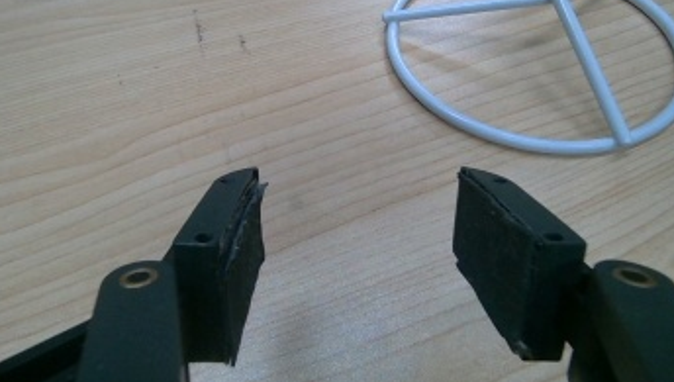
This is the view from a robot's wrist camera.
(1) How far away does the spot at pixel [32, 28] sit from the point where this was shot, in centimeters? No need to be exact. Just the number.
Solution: 23
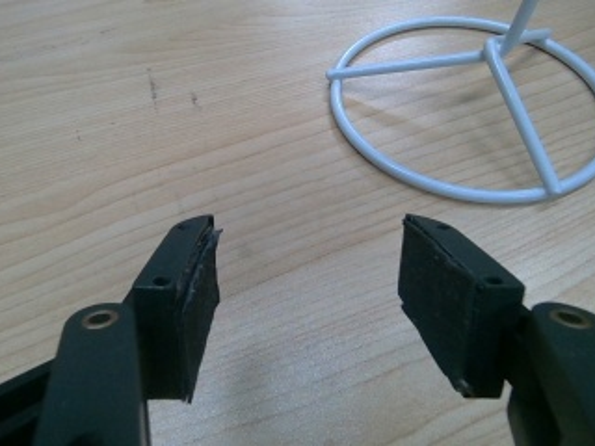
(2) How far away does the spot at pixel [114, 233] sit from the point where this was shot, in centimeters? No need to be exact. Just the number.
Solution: 17
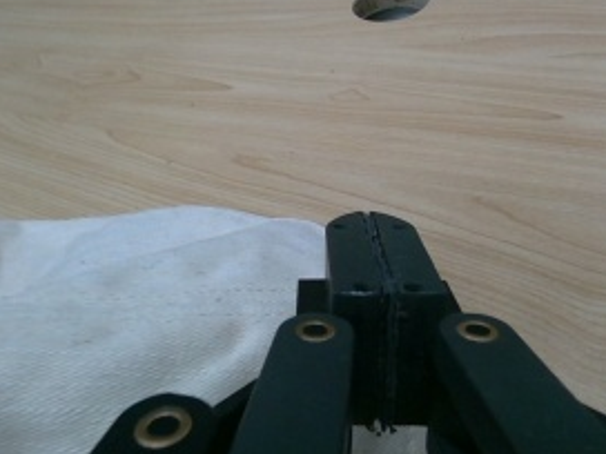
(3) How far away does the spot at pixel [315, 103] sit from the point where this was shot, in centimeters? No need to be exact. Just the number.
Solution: 26
